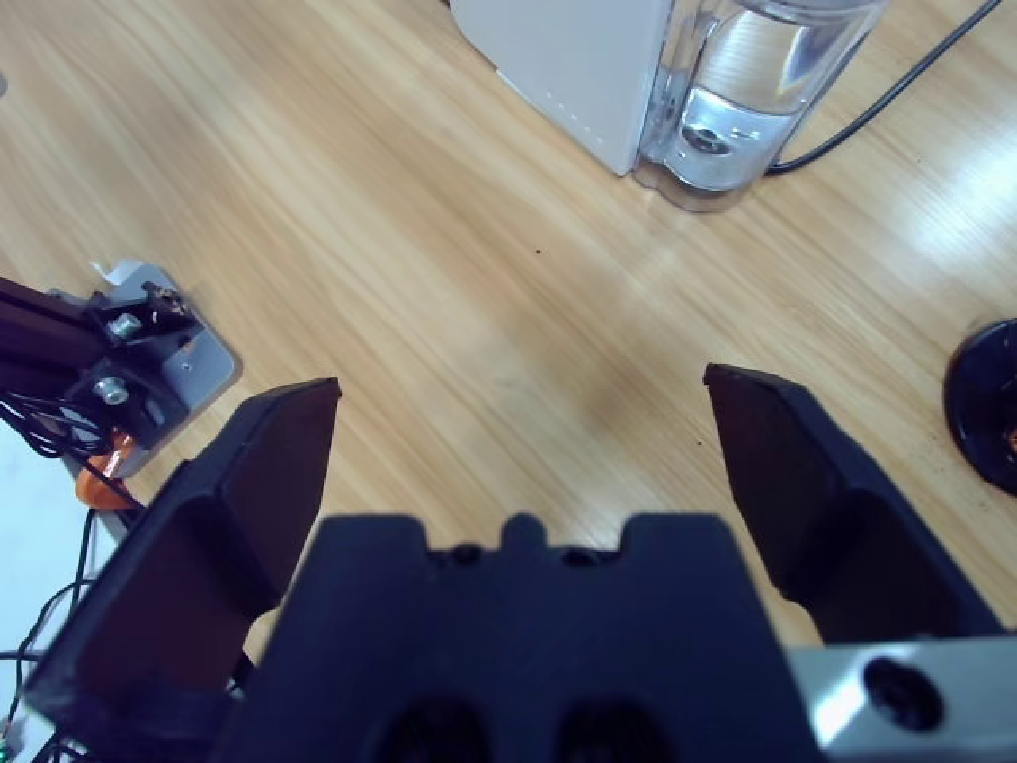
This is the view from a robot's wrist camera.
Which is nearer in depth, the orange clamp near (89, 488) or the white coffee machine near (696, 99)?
the white coffee machine
